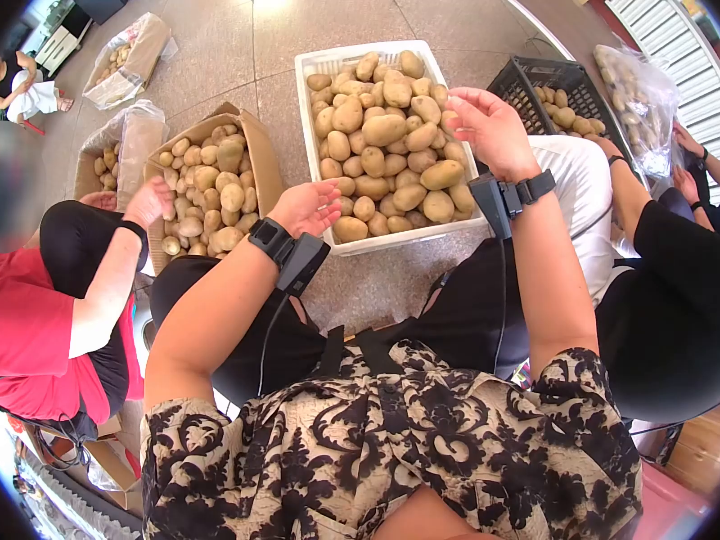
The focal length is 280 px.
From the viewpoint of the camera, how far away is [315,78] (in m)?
0.55

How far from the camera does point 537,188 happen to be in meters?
0.23

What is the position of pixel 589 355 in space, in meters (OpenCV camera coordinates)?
(0.239, 0.092, 0.206)

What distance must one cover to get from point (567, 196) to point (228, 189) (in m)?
0.66

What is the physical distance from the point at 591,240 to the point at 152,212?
0.86 metres

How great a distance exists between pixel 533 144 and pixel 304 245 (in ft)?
1.58

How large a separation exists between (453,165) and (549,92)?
0.65 metres

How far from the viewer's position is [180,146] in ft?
1.85

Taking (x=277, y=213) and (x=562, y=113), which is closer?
(x=277, y=213)

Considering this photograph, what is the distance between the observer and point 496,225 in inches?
10.46

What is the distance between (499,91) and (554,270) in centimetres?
65.2

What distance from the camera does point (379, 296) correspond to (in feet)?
2.52

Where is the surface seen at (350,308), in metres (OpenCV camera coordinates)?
(-0.026, 0.105, 0.762)

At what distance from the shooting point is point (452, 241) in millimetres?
771

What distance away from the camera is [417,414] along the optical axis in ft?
0.70

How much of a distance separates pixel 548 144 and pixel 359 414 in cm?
54.6

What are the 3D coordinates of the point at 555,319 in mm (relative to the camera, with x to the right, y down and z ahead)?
(216, 56, 249)

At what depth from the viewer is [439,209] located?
48.8cm

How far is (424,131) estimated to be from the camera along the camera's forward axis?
449 mm

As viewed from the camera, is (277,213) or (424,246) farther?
(424,246)

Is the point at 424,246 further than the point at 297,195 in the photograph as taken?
Yes
